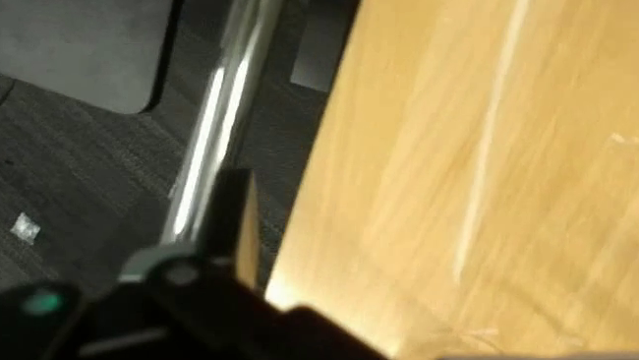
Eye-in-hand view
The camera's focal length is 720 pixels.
1. i need the depth for the spot at x=527, y=157
about 0.273 m
2. i need the depth for the spot at x=307, y=70
about 1.175 m
3. i need the depth for the spot at x=493, y=43
about 0.271 m
4. i need the depth for the spot at x=217, y=173
about 0.338 m
